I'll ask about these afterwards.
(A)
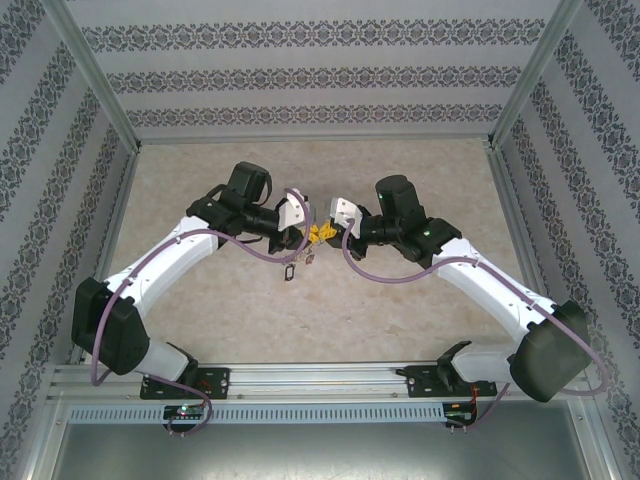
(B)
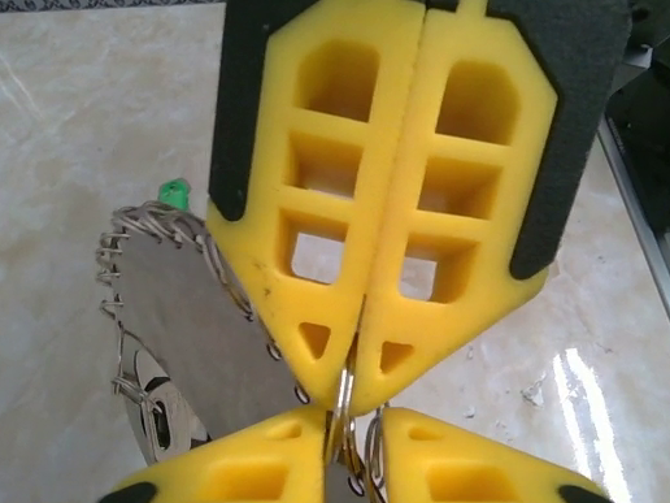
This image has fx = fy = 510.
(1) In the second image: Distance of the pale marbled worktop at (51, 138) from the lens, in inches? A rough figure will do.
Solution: 19 inches
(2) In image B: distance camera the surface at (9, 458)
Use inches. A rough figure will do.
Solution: 13 inches
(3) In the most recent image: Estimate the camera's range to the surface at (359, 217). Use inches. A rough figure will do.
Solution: 3 inches
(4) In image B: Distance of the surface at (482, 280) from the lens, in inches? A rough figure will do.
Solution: 3 inches
